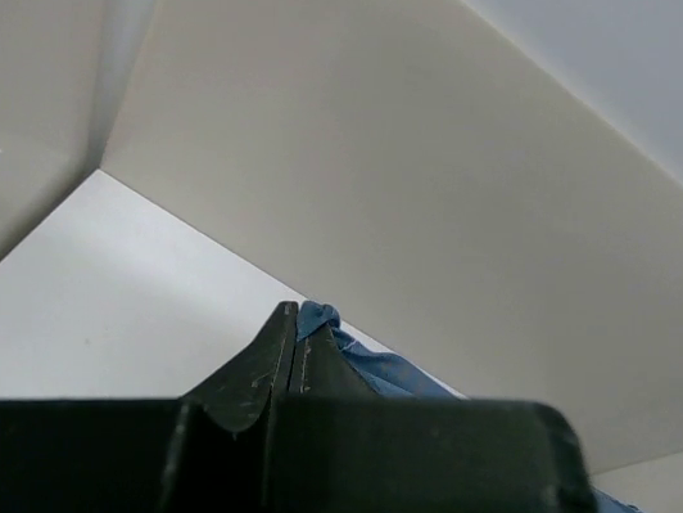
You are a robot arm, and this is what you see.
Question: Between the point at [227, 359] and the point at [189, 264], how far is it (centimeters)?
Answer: My estimate is 16.8 cm.

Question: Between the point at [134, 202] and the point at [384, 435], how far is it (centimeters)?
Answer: My estimate is 85.3 cm.

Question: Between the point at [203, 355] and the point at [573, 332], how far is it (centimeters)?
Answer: My estimate is 57.6 cm.

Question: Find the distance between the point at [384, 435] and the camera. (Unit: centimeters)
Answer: That's 3.3 cm.

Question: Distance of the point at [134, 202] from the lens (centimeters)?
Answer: Roughly 80.9 cm.

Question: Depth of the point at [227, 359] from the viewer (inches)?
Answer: 29.6 in from the camera.

